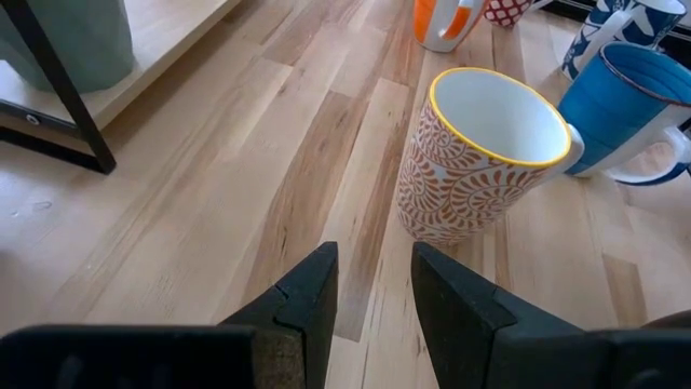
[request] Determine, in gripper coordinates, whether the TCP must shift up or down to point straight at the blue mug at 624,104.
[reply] Move the gripper up.
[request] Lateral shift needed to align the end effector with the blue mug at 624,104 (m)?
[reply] Approximately 0.206 m to the right.
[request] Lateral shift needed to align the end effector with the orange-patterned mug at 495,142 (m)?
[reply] Approximately 0.094 m to the right.
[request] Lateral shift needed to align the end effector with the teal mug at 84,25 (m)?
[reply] Approximately 0.167 m to the left.
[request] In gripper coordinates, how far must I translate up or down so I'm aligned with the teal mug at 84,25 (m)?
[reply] Go 0.081 m up.
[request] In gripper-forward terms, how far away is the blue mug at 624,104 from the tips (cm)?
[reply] 18.5 cm more.
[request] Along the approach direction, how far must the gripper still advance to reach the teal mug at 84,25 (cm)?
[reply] Around 13.1 cm to go.
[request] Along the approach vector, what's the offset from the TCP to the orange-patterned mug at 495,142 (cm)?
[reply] Looks like 15.2 cm.
